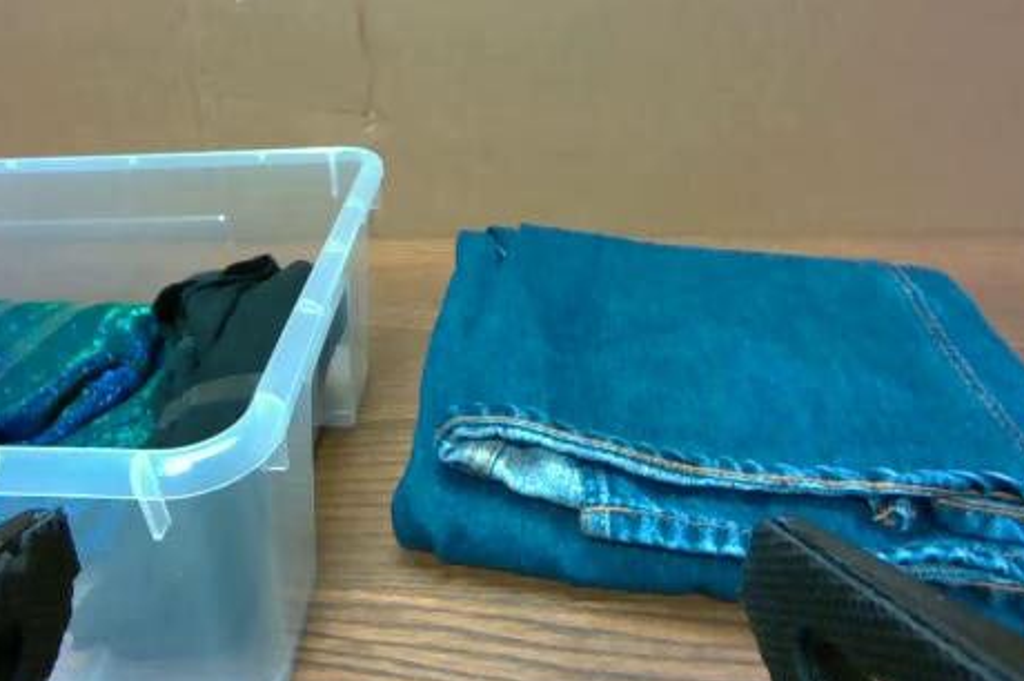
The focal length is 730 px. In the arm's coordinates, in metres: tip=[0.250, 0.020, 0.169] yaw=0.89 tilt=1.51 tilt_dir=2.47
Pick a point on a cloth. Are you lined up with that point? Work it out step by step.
Cloth: at (677, 392)
Going straight down, the gripper lands: below the picture
Error right in the picture ≈ 0.118 m
Error up in the picture ≈ 0.210 m
Picture right, in the arm's axes = (cos(yaw), sin(yaw)) = (cos(0.89), sin(0.89)) = (0.629, 0.777)
Picture up, in the arm's axes = (-sin(yaw), cos(yaw)) = (-0.777, 0.629)
Move = error right × picture right + error up × picture up = 0.118 × (0.629, 0.777) + 0.210 × (-0.777, 0.629) = (-0.089, 0.224) m
New position = tip + move = (0.250, 0.020) + (-0.089, 0.224) = (0.161, 0.244) m
Length of the move = √((-0.089)² + 0.224²) = 0.241 m
Lined up (within 0.02 m)? 0.241 ≥ 0.02, so no
